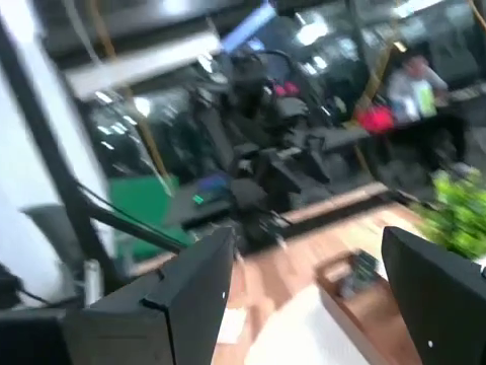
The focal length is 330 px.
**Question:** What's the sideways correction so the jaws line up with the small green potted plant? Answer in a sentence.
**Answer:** The left/right displacement of the small green potted plant relative to the tool tip is 20.4 cm to the right.

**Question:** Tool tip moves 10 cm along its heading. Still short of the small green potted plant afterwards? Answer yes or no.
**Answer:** yes

